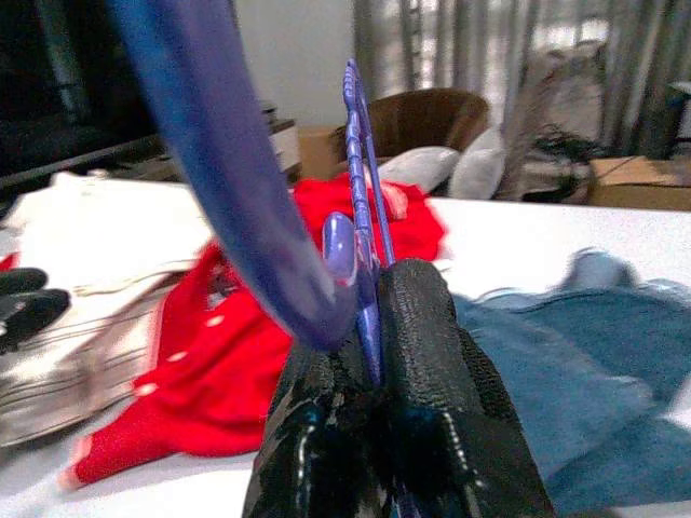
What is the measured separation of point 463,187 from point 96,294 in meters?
1.103

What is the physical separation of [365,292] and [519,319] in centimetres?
32.7

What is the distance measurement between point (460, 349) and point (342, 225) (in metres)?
0.031

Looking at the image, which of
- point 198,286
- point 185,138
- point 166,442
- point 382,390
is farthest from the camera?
point 198,286

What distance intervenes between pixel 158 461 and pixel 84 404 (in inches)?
3.26

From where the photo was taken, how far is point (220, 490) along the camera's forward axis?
276 mm

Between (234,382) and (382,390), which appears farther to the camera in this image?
(234,382)

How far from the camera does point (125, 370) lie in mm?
355

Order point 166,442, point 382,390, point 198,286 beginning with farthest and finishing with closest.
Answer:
1. point 198,286
2. point 166,442
3. point 382,390

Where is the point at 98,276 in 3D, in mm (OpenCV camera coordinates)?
(-202, 18, 353)

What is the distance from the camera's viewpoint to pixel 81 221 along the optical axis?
0.383 m

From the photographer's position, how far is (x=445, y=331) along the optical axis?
6.9 cm

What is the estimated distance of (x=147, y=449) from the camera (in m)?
0.295

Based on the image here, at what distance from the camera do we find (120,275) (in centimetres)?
36.5

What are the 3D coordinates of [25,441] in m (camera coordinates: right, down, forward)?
(-0.222, 0.129, 0.300)

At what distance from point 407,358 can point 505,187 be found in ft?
4.469

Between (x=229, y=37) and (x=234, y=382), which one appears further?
(x=234, y=382)

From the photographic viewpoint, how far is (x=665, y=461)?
25.2 cm

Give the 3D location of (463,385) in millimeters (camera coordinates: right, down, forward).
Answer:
(16, 18, 61)

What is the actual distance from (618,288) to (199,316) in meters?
0.362

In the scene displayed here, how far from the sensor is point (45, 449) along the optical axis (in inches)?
11.81

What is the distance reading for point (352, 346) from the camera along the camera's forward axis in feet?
0.227

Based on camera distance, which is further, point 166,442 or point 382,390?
point 166,442
